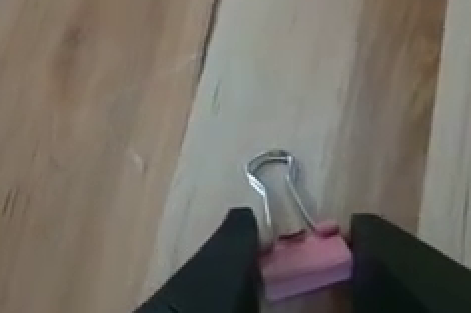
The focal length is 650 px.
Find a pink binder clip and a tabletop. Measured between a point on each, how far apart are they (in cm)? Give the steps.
Pink binder clip: at (304, 260), depth ≈ 10.7 cm
Tabletop: at (14, 70), depth ≈ 12.0 cm
Difference across the image ≈ 6.2 cm
Depth difference = 12.0 − 10.7 = 1.3 cm
Total distance = √(difference across the image² + depth difference²) = √(6.2² + 1.3²) = 6.3 cm
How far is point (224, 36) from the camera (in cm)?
12.4
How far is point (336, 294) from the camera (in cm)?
10.9
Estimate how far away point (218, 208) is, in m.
0.11
